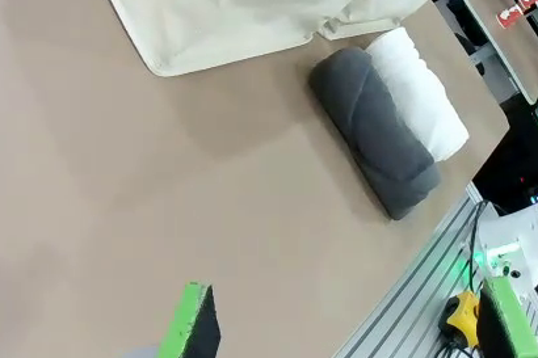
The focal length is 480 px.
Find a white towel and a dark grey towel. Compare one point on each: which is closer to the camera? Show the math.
White towel: pixel (416, 91), depth ≈ 68.4 cm
Dark grey towel: pixel (399, 169), depth ≈ 56.4 cm
Compare the depths: 56.4 < 68.4
Answer: dark grey towel
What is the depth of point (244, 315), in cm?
38.9
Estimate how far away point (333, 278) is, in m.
0.485
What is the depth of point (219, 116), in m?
0.472
